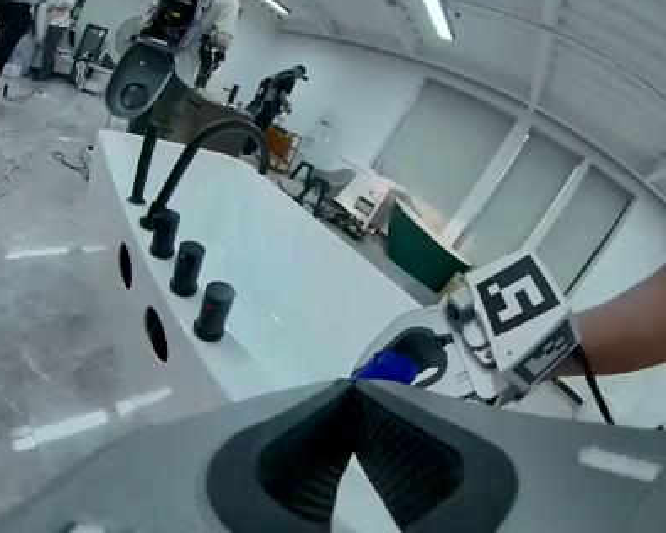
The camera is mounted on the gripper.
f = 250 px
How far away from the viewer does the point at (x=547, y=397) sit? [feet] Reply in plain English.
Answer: It's roughly 7.7 feet from the lens.
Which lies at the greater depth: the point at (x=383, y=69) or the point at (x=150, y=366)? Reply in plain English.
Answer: The point at (x=383, y=69) is the farther one.
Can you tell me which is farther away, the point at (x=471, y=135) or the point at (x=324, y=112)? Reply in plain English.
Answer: It would be the point at (x=324, y=112).
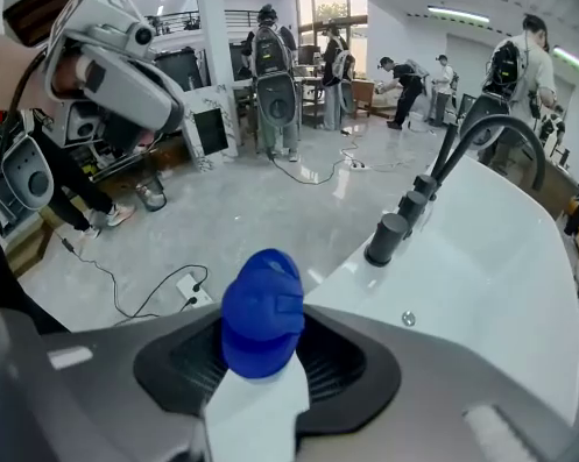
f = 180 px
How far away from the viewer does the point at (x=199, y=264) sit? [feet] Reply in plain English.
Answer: It's roughly 3.1 feet from the lens.
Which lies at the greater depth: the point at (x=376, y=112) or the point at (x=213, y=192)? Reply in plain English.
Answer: The point at (x=376, y=112) is the farther one.
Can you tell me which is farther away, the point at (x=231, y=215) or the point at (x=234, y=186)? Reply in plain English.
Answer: It would be the point at (x=234, y=186).
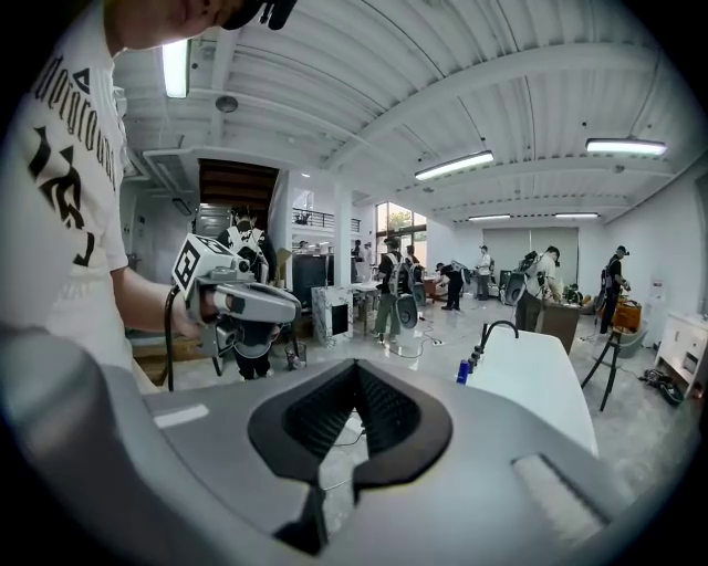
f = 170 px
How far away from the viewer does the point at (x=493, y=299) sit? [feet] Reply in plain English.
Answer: It's roughly 16.5 feet from the lens.
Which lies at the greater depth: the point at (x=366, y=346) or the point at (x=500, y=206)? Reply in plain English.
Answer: The point at (x=500, y=206) is the farther one.
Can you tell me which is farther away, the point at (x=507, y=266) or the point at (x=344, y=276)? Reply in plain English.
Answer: It would be the point at (x=507, y=266).
